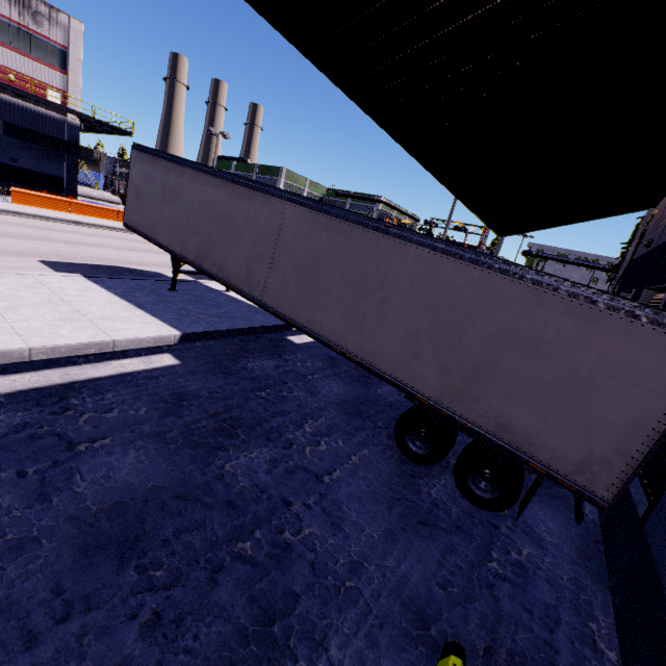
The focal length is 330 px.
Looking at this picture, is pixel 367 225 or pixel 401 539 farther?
pixel 367 225

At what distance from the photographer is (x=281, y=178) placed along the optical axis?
71688 millimetres

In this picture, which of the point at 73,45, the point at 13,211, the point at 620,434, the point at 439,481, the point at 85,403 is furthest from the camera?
the point at 73,45

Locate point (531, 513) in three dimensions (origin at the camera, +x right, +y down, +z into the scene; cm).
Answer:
(365, 333, 614)

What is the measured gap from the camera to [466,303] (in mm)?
5637

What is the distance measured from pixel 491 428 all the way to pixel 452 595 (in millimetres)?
2496

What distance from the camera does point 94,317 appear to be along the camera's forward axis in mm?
7301

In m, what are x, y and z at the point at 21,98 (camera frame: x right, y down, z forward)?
(-24.99, -18.82, 26.70)

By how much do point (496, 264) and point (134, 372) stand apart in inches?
272

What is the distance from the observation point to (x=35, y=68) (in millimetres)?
26875

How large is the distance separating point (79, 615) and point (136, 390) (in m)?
3.70

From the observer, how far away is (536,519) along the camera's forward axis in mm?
6012

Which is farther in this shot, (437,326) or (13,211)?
(13,211)

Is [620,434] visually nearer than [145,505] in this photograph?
No

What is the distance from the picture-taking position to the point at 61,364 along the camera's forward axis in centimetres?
612

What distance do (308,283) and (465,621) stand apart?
6149mm

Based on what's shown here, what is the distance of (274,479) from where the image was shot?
16.6ft

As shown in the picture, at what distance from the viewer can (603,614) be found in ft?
14.9

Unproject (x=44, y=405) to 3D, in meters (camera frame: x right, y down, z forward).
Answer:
(-4.41, 1.10, 5.09)

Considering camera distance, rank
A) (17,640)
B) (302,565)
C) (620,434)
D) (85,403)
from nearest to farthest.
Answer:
(17,640) < (302,565) < (620,434) < (85,403)

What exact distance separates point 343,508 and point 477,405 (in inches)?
109

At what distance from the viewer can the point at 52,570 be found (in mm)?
3180

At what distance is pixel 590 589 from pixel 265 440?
539 cm
